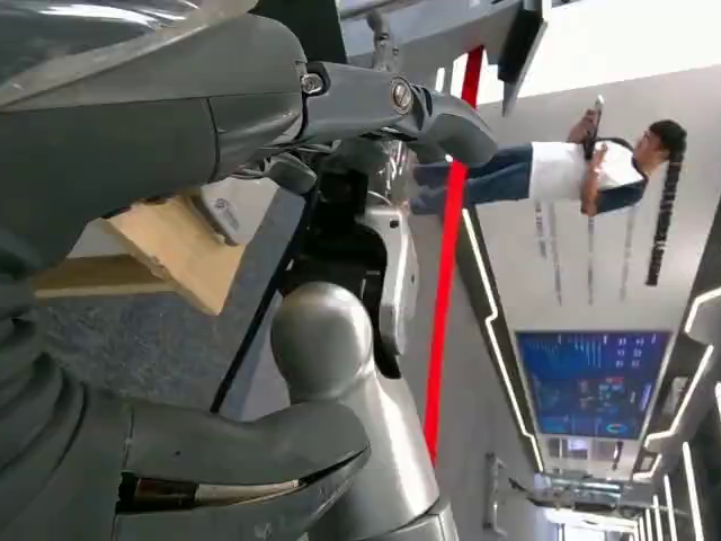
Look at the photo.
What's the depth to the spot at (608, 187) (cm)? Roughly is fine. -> 195 centimeters.
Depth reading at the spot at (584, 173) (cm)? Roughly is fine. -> 199 centimeters.
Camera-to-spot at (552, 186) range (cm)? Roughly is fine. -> 204 centimeters.
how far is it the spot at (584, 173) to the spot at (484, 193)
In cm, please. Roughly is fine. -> 41 centimeters.
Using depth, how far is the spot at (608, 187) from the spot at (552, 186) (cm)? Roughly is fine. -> 22 centimeters.
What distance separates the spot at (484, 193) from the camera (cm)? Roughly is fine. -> 214 centimeters.
